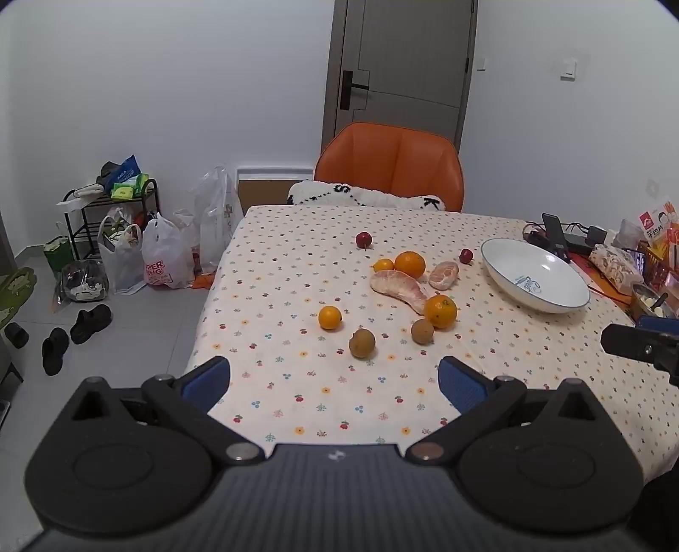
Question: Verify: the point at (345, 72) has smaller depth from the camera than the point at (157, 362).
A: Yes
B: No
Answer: B

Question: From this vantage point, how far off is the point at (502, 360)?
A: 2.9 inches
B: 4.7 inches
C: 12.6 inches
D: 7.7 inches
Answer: C

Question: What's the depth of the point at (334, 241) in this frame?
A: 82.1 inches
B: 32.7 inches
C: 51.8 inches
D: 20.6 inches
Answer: D

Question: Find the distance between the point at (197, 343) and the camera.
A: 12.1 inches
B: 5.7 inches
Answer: A

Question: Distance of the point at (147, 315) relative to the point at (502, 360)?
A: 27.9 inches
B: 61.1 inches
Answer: B

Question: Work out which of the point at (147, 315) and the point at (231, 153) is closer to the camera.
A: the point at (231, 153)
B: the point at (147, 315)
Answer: B

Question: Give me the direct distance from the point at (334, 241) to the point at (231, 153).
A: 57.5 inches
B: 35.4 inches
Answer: A

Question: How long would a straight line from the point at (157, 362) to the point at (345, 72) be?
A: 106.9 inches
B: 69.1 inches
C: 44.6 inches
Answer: B

